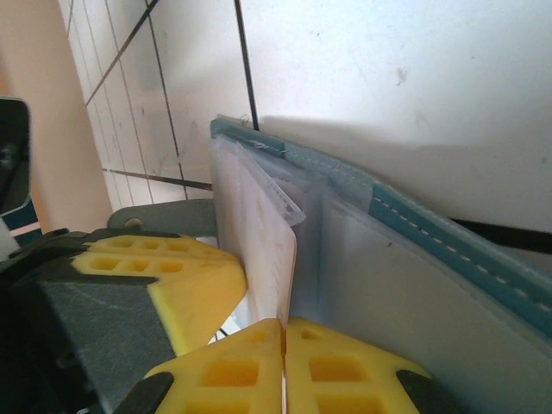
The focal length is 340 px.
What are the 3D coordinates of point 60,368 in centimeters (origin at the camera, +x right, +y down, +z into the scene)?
(-7.9, 5.8, 12.4)

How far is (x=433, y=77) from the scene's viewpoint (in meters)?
0.067

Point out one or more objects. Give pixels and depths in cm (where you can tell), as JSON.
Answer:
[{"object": "teal cover", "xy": [405, 207], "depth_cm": 7.5}, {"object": "chip card", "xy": [272, 249]}]

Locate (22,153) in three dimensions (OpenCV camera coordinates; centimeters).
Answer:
(-10.3, -2.3, 13.7)

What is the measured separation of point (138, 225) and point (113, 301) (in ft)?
0.192

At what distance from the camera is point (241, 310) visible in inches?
6.42

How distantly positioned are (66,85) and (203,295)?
594mm

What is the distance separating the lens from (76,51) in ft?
1.540

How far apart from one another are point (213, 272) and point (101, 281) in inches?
1.49

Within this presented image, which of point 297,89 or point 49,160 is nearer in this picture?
point 297,89

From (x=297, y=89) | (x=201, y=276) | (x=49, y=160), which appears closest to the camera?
(x=297, y=89)

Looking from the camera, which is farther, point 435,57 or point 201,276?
point 201,276

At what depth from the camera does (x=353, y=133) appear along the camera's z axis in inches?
3.48

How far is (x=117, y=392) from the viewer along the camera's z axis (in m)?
0.122

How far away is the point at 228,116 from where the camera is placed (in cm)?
14.2

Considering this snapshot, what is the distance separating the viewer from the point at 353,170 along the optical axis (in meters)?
0.088

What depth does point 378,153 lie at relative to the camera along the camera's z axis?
0.273ft

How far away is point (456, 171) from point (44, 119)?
660mm
